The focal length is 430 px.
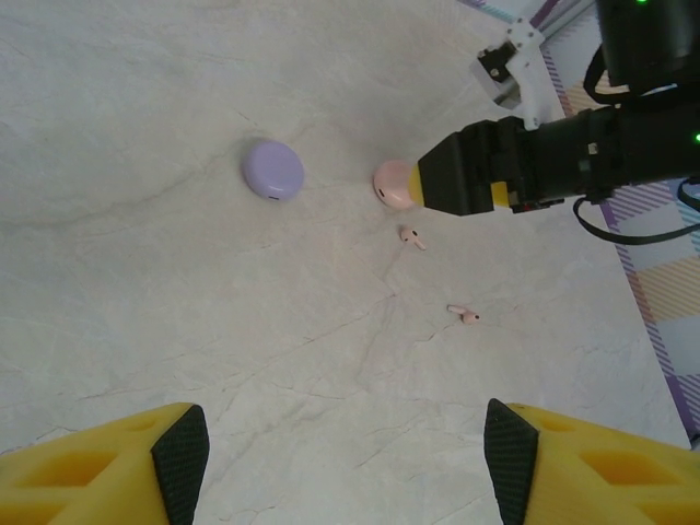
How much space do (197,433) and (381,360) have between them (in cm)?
28.2

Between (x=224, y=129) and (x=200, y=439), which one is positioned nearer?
(x=200, y=439)

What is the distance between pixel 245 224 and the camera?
1.081 feet

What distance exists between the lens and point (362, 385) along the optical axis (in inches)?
13.45

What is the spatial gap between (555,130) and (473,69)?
0.08 meters

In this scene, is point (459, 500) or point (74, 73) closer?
point (74, 73)

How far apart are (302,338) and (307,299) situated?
0.03 m

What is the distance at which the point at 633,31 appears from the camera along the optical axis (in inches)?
9.46

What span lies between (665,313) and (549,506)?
31.12 inches

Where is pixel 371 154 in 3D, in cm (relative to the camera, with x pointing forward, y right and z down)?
(43.0, 2.7, -10.9)

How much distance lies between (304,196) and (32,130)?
19.3 centimetres

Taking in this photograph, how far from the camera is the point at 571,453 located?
2.61 inches

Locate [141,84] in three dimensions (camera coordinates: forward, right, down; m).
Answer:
(0.318, -0.151, -0.134)

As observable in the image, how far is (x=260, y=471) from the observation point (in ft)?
0.92

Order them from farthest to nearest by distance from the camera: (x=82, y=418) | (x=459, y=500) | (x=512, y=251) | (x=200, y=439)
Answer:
(x=512, y=251)
(x=459, y=500)
(x=82, y=418)
(x=200, y=439)

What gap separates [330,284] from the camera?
35.5 centimetres

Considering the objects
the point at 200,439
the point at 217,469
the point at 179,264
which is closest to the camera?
the point at 200,439

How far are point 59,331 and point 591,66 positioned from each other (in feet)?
1.24

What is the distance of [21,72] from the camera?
27.5 centimetres

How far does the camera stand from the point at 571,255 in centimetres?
58.8

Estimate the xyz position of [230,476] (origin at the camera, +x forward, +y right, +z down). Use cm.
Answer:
(26.8, -7.1, 13.4)

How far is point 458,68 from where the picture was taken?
1.900 feet

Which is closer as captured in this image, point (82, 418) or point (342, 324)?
point (82, 418)
